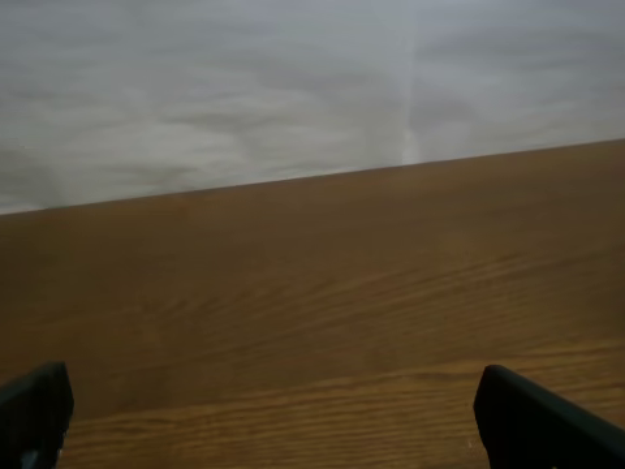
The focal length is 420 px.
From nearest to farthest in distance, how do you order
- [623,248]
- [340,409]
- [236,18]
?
1. [340,409]
2. [623,248]
3. [236,18]

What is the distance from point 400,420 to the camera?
0.28 metres

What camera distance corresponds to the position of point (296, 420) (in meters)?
0.28

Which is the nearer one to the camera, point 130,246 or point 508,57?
point 130,246

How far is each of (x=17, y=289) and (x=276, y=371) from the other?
305 millimetres

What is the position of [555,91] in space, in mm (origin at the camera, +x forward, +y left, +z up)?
(658, -355, 210)

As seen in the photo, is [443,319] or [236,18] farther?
[236,18]

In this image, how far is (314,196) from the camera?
0.58 meters

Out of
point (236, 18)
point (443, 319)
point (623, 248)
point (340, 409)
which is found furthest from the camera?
point (236, 18)

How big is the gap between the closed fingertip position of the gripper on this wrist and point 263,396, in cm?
22.2

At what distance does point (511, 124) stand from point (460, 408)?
514 millimetres

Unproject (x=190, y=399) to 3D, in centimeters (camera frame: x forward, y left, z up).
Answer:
(29.9, 8.9, -12.0)

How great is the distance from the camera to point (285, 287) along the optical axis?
0.41m

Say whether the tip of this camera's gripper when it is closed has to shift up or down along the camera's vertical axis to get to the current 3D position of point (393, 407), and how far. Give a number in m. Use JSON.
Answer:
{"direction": "down", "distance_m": 0.082}

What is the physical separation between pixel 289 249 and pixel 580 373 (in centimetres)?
27.5

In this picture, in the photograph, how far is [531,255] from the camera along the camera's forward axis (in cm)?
44.7

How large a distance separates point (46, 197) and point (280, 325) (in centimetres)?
43.9

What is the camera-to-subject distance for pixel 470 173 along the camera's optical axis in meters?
0.63

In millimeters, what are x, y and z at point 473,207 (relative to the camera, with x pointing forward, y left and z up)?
(539, -195, 33)

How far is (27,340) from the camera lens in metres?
0.35

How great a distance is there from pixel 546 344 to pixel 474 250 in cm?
13.6

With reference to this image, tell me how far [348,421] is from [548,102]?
0.59 metres

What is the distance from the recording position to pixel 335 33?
55.7 cm

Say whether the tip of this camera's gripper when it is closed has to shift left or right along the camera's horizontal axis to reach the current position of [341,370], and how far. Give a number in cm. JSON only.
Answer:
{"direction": "right", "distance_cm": 3.1}

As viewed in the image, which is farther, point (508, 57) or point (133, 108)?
point (508, 57)

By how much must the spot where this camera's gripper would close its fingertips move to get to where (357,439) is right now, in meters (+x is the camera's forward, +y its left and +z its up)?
(0.177, -0.038, -0.096)

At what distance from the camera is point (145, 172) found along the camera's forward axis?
594 mm
